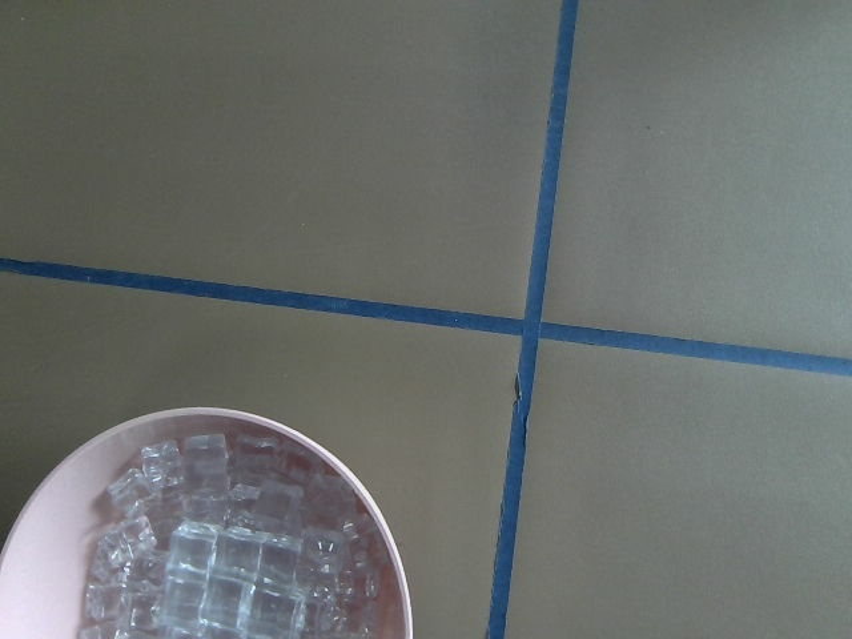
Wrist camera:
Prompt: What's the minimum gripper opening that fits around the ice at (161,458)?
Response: My estimate is 2.1 cm.

